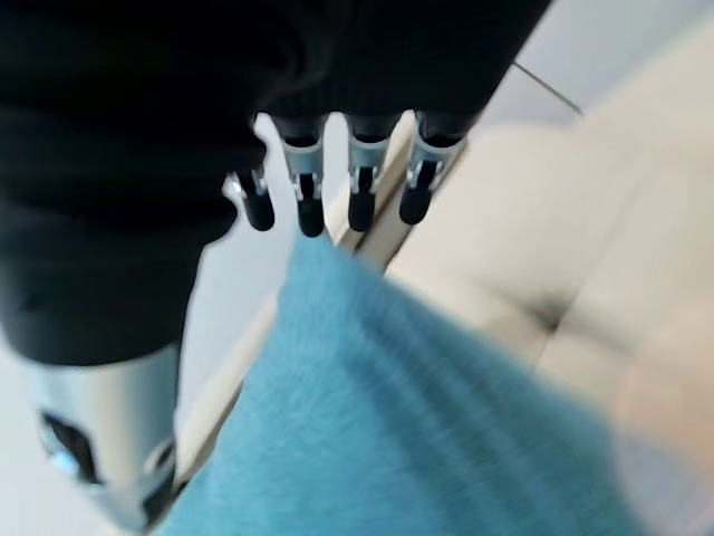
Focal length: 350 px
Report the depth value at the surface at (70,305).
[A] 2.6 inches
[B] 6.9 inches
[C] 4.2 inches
A
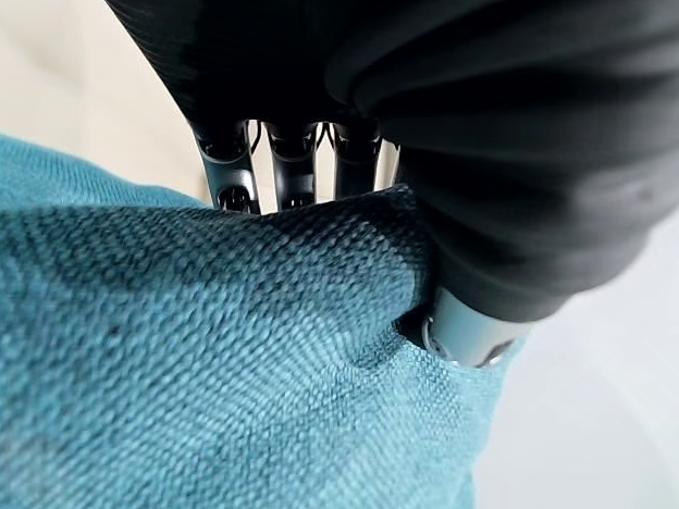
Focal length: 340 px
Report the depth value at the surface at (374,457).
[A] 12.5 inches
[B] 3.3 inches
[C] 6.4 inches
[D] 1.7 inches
B
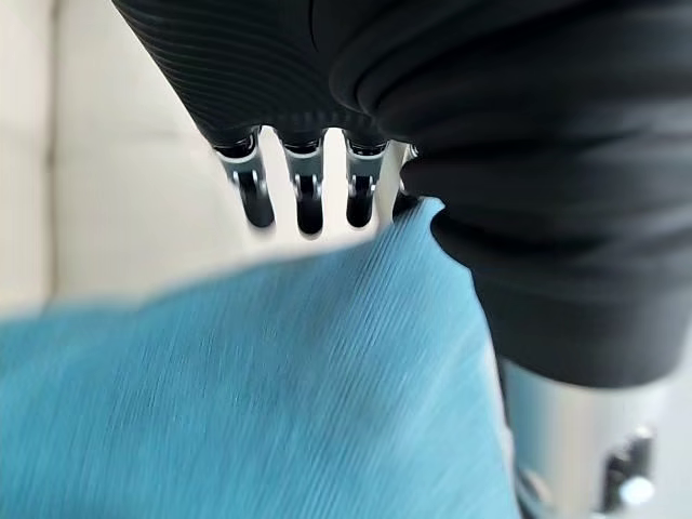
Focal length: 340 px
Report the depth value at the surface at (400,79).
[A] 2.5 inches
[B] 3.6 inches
A
